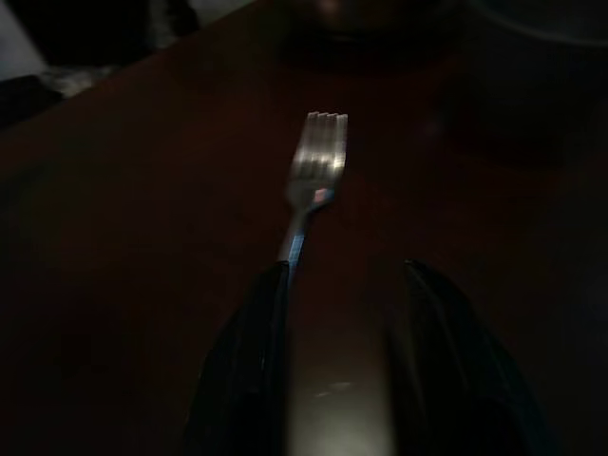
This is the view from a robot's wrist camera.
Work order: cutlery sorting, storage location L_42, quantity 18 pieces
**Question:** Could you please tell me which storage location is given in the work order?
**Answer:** L_42

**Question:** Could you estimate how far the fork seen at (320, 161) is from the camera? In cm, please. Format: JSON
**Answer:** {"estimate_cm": 16.7}

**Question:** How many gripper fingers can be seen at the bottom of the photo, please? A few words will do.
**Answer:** two gripper fingers

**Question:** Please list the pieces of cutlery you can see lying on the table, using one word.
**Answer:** fork

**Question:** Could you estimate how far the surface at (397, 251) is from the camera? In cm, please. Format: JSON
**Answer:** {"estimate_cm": 14.9}

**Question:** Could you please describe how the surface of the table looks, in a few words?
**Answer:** dark reddish-brown, slightly reflective

